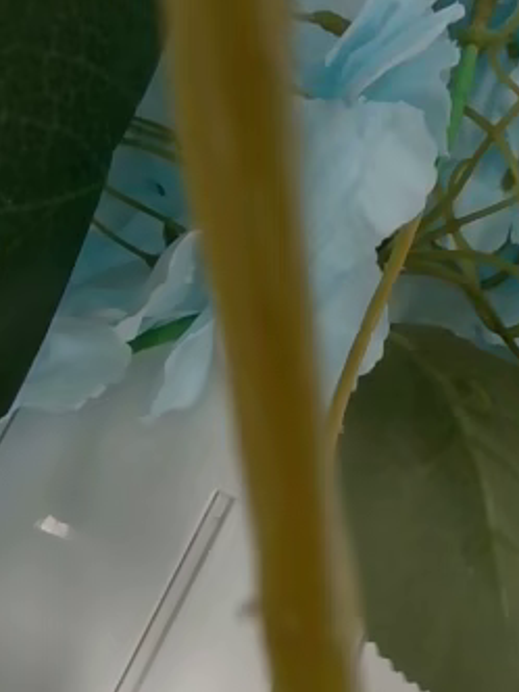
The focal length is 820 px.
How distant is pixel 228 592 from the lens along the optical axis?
0.212 metres

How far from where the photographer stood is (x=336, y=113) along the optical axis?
0.499 ft

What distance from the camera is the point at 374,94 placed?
0.161m

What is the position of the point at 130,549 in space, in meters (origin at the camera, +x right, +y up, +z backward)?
(-0.033, -0.053, -0.213)

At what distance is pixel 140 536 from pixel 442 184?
0.116 m

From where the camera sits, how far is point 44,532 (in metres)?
0.213

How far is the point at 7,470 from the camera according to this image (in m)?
0.217

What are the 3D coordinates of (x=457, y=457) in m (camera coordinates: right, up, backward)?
(0.050, -0.028, -0.202)

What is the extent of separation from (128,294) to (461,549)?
0.103 m

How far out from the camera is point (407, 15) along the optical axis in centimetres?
16.1

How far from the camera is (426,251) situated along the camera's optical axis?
0.628ft

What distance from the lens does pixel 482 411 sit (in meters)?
0.196

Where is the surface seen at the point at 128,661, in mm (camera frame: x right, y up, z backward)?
(-34, -81, -207)

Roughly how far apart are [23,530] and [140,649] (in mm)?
43

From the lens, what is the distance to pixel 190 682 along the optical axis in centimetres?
20.7

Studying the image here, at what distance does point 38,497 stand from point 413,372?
0.334 feet

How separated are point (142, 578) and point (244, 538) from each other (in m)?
0.028

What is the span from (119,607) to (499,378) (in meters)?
0.112
